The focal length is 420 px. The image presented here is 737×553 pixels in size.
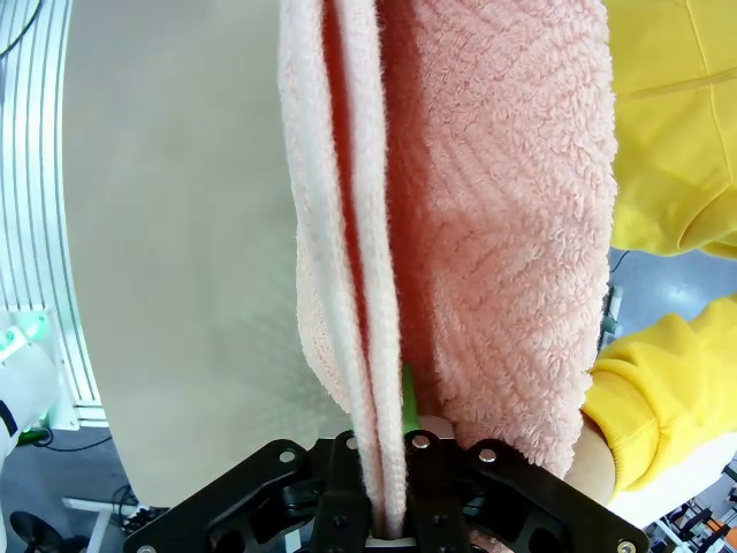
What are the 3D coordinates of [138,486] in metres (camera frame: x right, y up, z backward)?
(-0.371, -0.324, -0.543)

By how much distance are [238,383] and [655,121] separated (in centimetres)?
58.4

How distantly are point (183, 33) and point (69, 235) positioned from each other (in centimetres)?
27.9

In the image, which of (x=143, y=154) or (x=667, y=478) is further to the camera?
(x=667, y=478)

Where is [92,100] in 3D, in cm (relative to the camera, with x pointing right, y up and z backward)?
(-32.9, 21.8, -38.3)

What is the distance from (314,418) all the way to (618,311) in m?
1.77

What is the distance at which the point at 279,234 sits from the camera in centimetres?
48.3

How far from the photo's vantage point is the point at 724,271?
1996 millimetres

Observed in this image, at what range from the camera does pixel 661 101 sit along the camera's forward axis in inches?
12.53

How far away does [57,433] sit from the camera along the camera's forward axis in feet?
4.59

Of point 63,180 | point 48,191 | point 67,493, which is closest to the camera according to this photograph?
point 63,180

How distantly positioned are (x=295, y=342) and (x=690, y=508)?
391.2 centimetres

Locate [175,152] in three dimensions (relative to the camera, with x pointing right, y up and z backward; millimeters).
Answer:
(-223, 151, -428)

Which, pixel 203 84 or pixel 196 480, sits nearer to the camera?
pixel 203 84

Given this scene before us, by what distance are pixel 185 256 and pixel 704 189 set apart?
1.849 ft

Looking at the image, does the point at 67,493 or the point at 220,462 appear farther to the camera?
the point at 67,493

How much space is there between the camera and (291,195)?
47.3cm

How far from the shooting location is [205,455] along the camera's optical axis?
0.55 m

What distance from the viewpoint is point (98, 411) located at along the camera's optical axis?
0.64m

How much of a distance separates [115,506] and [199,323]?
180.5cm

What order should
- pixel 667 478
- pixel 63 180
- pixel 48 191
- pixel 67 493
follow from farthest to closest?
pixel 67 493
pixel 667 478
pixel 48 191
pixel 63 180

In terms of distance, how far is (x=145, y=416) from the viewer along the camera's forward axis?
0.51 m

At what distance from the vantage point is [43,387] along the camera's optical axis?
543mm
